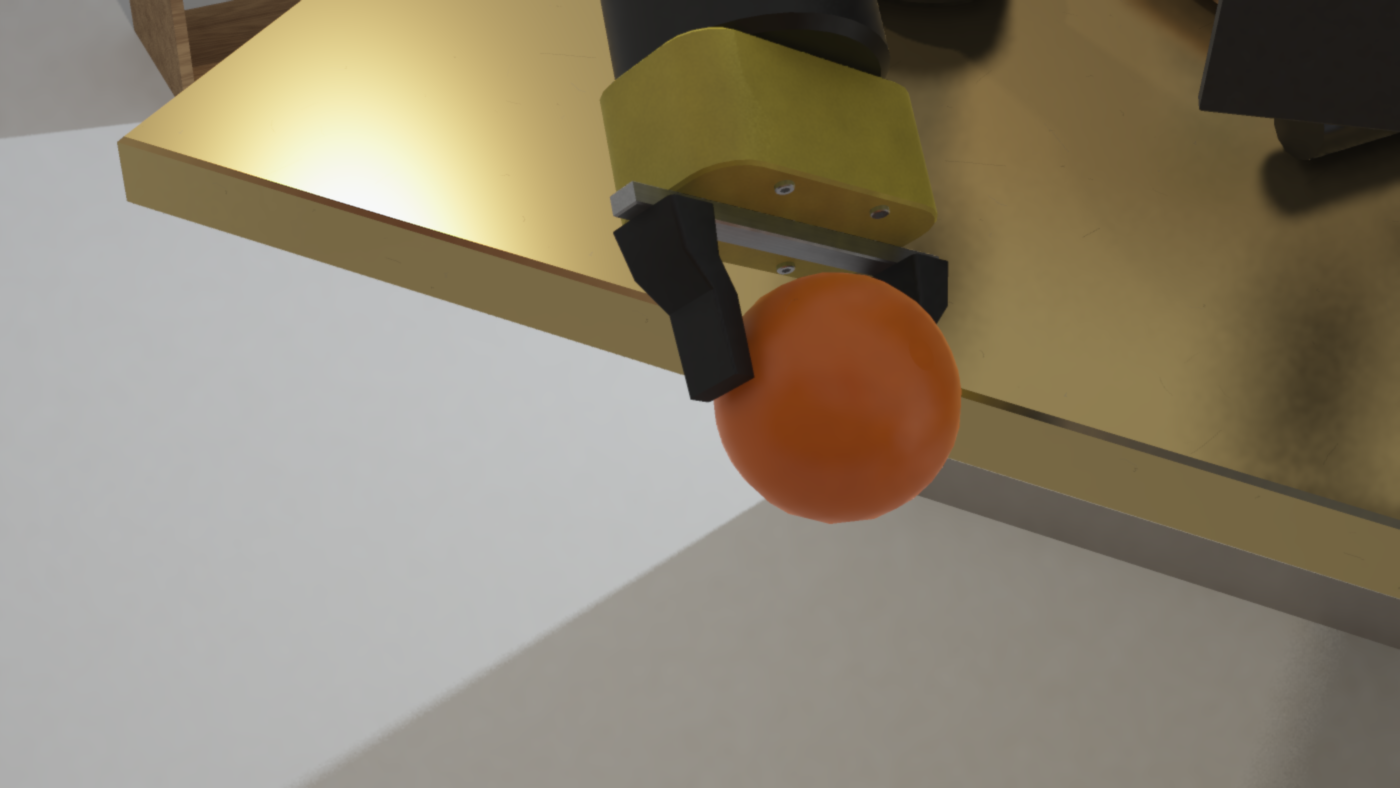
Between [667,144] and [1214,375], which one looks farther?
[1214,375]

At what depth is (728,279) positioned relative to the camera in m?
0.479

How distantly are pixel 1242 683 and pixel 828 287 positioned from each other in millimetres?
1357

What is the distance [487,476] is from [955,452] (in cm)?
127.7

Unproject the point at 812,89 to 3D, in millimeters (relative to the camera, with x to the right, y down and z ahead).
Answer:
(28, -75, 506)

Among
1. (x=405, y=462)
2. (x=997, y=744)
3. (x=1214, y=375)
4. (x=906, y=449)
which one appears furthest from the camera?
(x=405, y=462)

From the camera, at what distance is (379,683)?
1.706m

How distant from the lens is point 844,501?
477 mm

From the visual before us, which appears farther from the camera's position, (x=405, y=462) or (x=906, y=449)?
(x=405, y=462)

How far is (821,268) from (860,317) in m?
0.073

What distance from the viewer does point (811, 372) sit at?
46.7cm

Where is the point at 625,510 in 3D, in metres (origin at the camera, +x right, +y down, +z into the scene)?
(-0.068, 0.107, 1.882)

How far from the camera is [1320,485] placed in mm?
623

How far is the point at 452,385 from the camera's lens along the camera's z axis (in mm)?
2015

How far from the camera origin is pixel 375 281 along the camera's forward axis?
214.5cm

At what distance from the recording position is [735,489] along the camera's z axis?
1909mm

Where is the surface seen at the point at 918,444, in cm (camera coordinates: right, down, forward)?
(5.0, 1.2, 47.4)

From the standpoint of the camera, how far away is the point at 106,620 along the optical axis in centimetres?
175.1

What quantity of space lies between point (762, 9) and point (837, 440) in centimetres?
10.9

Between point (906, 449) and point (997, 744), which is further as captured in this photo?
point (997, 744)

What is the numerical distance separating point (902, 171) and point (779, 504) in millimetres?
94

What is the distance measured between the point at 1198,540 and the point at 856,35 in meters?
1.370

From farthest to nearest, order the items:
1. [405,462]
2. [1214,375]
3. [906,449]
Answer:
[405,462] → [1214,375] → [906,449]
